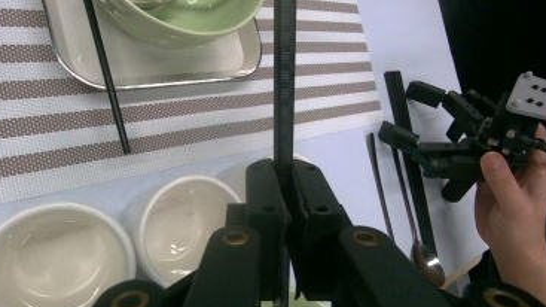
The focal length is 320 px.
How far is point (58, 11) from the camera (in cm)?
20.9
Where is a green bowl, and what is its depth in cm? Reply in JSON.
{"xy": [210, 12], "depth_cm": 24.9}
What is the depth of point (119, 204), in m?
0.217
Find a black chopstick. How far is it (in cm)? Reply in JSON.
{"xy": [94, 24], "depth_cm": 19.9}
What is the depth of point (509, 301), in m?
0.056
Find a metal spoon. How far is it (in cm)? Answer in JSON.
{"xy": [424, 258], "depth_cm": 35.8}
